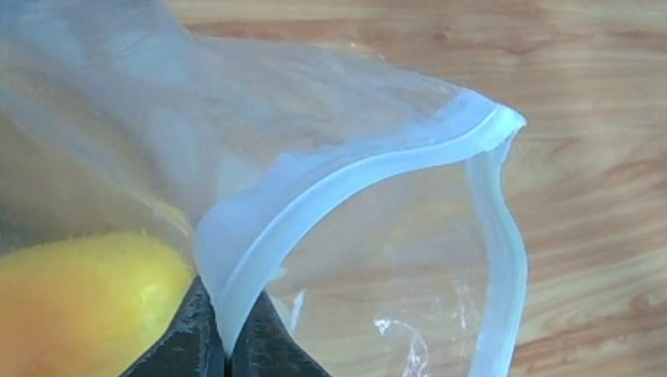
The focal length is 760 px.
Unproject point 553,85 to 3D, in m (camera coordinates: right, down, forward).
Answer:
(0.140, -0.067, 0.518)

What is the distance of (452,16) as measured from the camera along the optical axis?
48.7 centimetres

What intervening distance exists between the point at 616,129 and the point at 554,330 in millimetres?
151

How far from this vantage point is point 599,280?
1.653ft

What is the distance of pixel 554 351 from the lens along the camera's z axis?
1.559ft

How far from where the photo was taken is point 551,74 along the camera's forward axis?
0.519m

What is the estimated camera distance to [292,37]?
16.75 inches

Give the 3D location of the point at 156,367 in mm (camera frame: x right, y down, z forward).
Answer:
(-22, 23, 94)

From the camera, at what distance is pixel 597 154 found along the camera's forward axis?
525 millimetres

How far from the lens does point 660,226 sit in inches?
21.33

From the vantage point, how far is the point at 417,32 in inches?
18.52

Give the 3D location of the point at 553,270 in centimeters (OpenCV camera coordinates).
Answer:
(13.2, 5.1, 48.6)

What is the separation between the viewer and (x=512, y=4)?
1.688 feet
